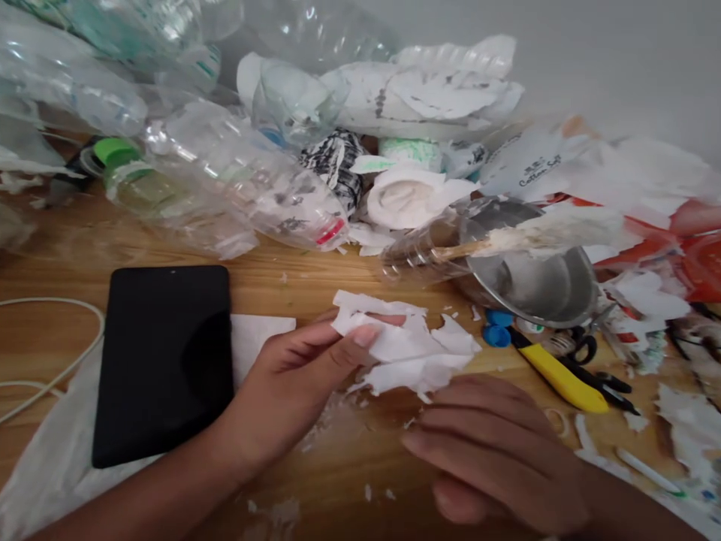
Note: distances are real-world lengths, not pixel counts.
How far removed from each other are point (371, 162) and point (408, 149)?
0.135ft

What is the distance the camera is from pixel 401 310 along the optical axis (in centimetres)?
19.1

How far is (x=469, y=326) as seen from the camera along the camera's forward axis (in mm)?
283

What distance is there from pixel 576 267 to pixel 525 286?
2.35 inches

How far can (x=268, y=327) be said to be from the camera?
0.641ft

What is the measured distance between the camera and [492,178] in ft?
1.084

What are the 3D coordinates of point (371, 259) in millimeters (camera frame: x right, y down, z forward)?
(11, -15, 262)

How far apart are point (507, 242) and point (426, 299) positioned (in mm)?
124

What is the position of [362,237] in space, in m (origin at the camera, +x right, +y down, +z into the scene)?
(0.001, -0.044, 0.241)

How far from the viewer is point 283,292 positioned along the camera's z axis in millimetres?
216

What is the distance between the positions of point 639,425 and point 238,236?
0.553 meters

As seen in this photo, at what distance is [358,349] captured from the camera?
0.460 ft

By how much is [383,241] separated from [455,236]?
68mm

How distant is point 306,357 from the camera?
15.2cm

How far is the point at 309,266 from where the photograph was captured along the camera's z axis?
0.765 ft

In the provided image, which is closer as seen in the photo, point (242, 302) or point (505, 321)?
point (242, 302)

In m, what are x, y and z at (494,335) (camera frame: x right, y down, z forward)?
(0.152, 0.100, 0.286)

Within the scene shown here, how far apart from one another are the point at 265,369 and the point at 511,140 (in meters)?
0.420

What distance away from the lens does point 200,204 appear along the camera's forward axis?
0.153 m
